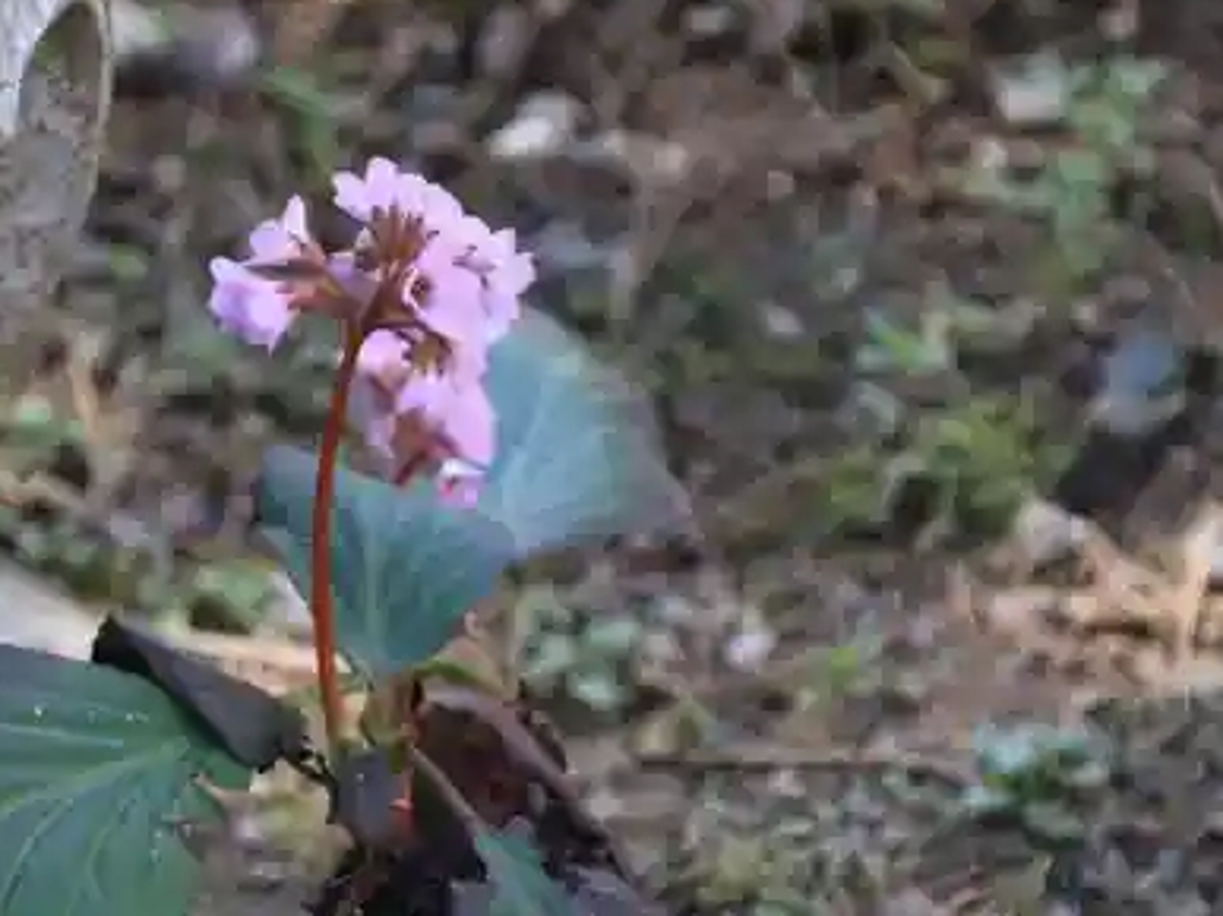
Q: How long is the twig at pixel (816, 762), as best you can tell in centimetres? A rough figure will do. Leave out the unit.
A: 15
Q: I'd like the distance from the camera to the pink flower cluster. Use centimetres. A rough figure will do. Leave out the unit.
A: 127
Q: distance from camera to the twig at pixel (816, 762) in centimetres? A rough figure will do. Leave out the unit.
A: 167
